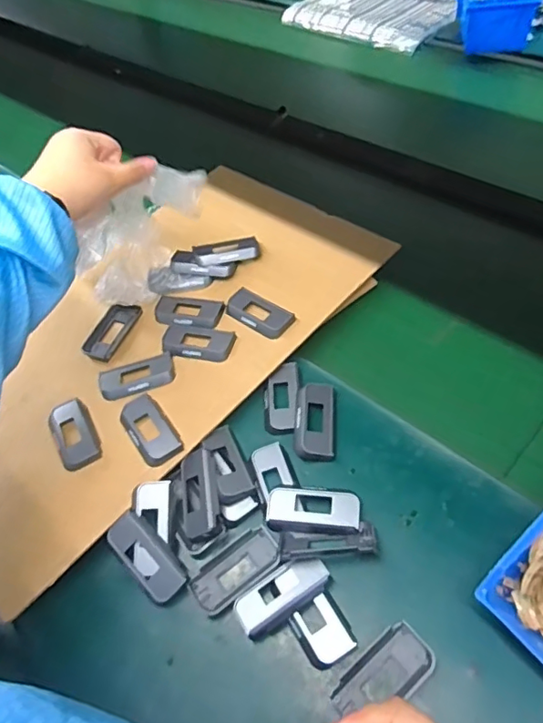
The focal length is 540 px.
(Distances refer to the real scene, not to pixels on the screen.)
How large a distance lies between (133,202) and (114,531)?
0.324 metres

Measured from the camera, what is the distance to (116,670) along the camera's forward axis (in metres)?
0.417

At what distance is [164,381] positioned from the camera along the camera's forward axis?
1.775ft

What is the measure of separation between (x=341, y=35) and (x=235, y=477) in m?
0.865

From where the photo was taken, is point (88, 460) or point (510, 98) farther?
point (510, 98)

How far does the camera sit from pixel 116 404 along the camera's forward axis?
532 millimetres

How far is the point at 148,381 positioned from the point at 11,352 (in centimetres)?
13.6

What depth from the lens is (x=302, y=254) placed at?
618 millimetres

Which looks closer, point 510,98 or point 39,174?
point 39,174

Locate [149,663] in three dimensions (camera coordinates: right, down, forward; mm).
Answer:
(-92, 229, 414)

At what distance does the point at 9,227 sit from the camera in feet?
1.371

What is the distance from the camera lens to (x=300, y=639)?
0.397 meters

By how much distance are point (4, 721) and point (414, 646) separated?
0.270 metres

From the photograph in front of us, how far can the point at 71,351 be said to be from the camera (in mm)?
575

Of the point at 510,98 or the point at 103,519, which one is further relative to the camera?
the point at 510,98

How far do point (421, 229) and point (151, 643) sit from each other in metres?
0.640

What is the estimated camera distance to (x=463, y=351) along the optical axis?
0.568 metres

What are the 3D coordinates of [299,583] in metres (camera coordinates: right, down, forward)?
(0.021, 0.168, 0.413)

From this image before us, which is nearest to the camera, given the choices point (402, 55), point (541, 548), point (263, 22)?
point (541, 548)

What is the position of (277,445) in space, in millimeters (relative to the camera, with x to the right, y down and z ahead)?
(5, 76, 494)

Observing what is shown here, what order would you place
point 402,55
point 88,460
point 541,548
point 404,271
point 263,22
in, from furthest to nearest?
point 263,22 → point 402,55 → point 404,271 → point 88,460 → point 541,548

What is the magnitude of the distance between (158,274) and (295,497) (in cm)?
30.8

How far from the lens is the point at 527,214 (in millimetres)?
700
